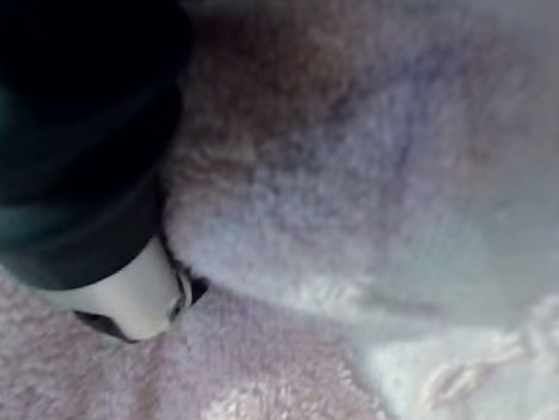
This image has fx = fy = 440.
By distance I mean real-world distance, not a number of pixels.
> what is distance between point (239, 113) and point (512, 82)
5.2 cm
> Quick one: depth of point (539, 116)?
8.8 cm
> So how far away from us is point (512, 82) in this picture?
8.7 cm
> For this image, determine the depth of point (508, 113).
8.9 cm
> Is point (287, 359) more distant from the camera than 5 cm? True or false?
true
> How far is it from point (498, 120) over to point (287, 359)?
6.8 cm
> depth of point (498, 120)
8.9 cm
